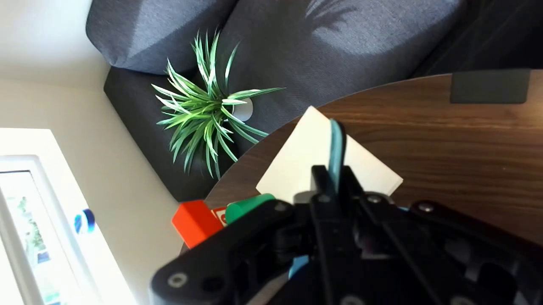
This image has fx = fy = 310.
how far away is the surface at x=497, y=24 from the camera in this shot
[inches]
It's 42.7 inches away.

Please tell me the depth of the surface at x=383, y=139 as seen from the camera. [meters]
0.296 meters, roughly.

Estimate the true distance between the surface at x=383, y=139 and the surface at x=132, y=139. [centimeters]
Close to 129.5 centimeters.

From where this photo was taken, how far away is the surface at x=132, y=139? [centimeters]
Close to 136.8 centimeters.

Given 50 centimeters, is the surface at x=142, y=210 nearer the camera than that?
no

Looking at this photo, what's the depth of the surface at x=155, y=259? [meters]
The depth is 1.025 meters.

